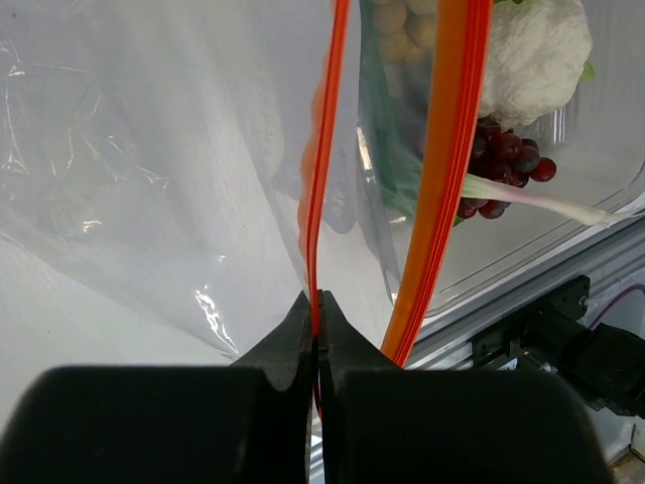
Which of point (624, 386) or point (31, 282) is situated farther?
point (624, 386)

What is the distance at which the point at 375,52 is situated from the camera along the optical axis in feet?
0.95

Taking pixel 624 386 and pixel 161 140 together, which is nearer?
pixel 161 140

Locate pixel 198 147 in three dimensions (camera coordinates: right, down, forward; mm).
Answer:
(-91, -71, 284)

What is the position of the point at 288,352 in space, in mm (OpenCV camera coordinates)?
(-8, 23, 84)

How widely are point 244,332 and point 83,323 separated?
0.419ft

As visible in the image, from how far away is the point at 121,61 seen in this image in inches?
9.73

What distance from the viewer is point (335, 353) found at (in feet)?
0.28

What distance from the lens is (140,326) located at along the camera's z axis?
31.5cm

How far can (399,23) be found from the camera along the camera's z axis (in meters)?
0.27

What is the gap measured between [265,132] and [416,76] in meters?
0.13

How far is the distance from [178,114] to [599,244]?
56.8cm

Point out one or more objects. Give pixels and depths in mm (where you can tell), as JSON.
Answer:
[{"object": "zip-top bag", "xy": [152, 182], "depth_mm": 280}, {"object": "zipper", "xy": [325, 151]}]

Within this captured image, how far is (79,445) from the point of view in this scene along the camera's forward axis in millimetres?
29

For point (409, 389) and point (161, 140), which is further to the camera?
point (161, 140)

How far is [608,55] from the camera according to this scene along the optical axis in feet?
1.35

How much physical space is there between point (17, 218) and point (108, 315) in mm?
92

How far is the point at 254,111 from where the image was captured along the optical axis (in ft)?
0.95
